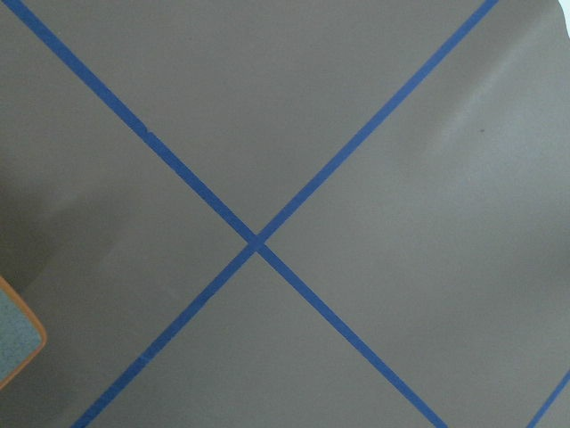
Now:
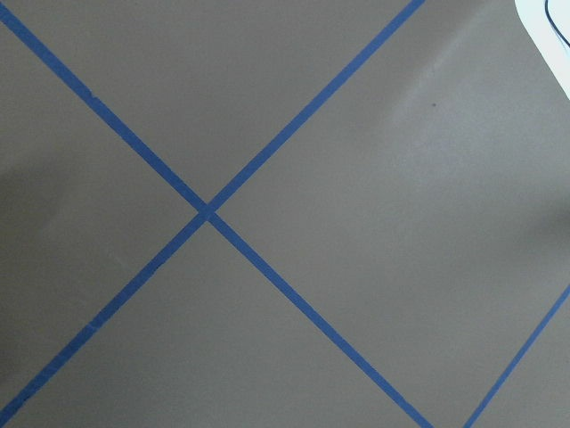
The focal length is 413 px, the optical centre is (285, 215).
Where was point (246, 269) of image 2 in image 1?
[293, 299]
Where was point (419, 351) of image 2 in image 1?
[464, 379]
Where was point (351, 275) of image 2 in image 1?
[397, 303]
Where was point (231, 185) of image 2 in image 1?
[280, 216]
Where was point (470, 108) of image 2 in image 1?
[518, 133]
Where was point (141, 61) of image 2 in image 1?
[194, 96]
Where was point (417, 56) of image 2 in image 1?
[465, 83]
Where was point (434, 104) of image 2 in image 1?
[481, 131]
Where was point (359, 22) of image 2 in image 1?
[408, 50]
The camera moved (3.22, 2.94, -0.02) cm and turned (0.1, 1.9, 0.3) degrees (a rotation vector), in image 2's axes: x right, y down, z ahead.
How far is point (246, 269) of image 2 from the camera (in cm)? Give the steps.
In image 1: (293, 299)
Lens distortion: small
Without the rotation = (293, 299) rotated by (-0.1, -1.9, -0.3) degrees = (280, 300)
Parallax in x = 280 - 246 = 34 px
Pixels from centre = 280 - 285 = -5 px
Depth = (focal length * move right - pixels from centre * move ahead) / parallax = (413 * 3.22 - (-5) * (-0.02)) / 34 = (1329.86 - 0.1) / 34 = 1329.76 / 34 = 39.1 cm
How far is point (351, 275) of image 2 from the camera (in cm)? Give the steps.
In image 1: (397, 303)
Lens distortion: small
Without the rotation = (397, 303) rotated by (-0.1, -1.9, -0.3) degrees = (383, 302)
Parallax in x = 383 - 351 = 32 px
Pixels from centre = 383 - 285 = 98 px
Depth = (focal length * move right - pixels from centre * move ahead) / parallax = (413 * 3.22 - 98 * (-0.02)) / 32 = (1329.86 - (-1.96)) / 32 = 1331.82 / 32 = 41.6 cm
